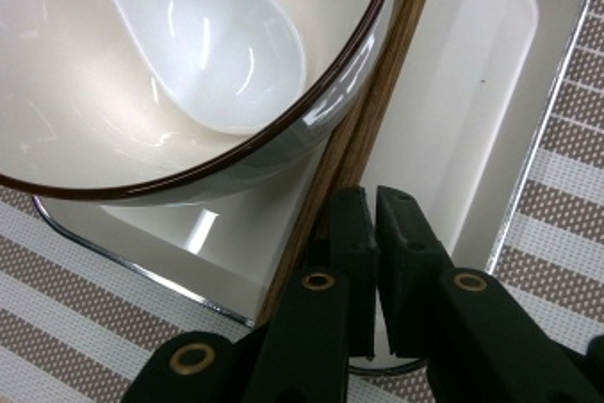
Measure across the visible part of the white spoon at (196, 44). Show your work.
True span ≈ 4.1 cm
Edges: (152, 72), (269, 1)
Apparent span = √((269 - 152)² + (72 - 1)²) = 137 px
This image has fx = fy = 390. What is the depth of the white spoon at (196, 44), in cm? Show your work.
Distance from the camera = focal length × true span / apparent span = 390 × 4.1 / 137 = 11.7 cm
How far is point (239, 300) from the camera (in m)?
0.131
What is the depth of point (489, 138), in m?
0.128
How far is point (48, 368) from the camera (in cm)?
13.7
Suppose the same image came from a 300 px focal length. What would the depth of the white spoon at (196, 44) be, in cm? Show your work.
Distance from the camera = focal length × true span / apparent span = 300 × 4.1 / 137 = 9.0 cm
